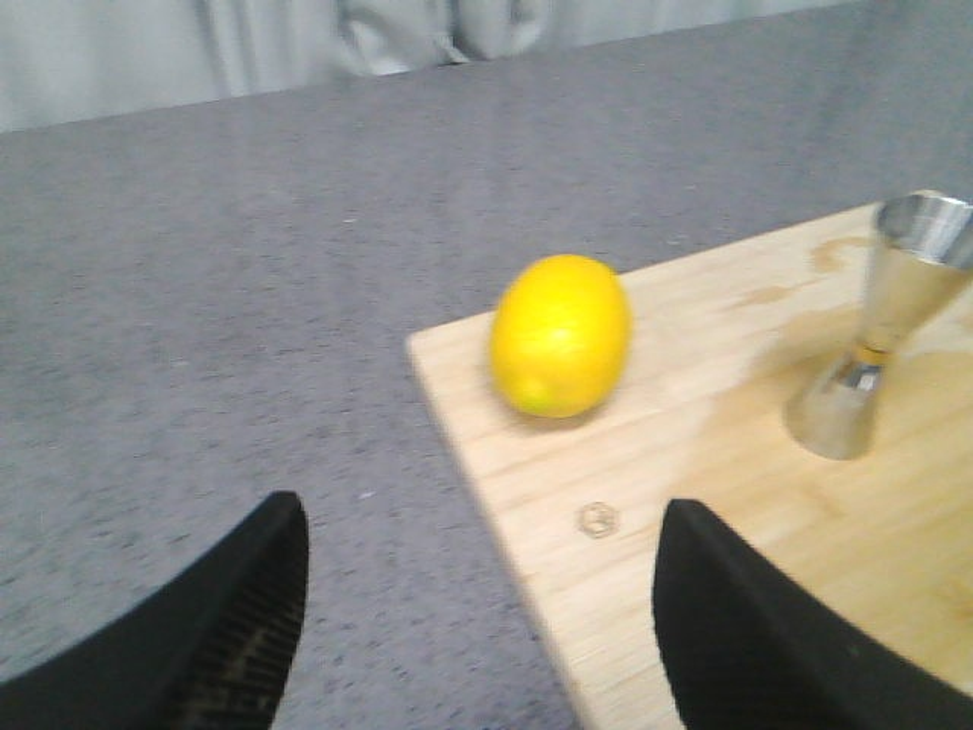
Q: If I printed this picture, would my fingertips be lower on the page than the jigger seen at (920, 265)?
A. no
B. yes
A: B
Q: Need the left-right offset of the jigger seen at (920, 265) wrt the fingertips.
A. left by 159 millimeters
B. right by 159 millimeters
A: B
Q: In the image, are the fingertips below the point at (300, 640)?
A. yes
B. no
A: B
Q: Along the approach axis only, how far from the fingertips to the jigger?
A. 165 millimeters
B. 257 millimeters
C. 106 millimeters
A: A
